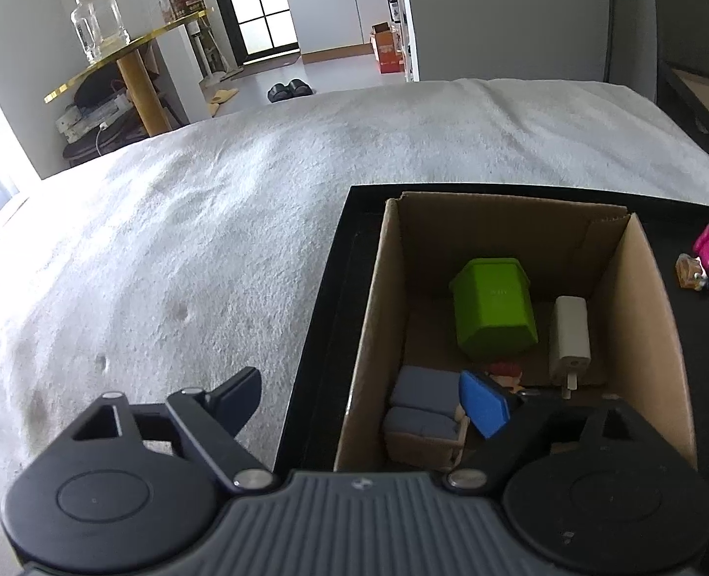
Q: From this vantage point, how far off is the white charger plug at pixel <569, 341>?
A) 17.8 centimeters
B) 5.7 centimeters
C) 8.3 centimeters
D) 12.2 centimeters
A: A
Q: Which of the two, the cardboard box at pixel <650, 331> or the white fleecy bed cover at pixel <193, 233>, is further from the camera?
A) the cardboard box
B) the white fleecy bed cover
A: B
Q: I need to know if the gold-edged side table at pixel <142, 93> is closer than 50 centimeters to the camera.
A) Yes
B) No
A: B
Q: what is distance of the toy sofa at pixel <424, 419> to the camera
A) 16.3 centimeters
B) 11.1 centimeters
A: A
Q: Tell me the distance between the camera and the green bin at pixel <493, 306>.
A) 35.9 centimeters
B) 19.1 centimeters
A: B
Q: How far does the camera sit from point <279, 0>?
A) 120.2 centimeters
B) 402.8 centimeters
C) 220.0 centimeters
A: C
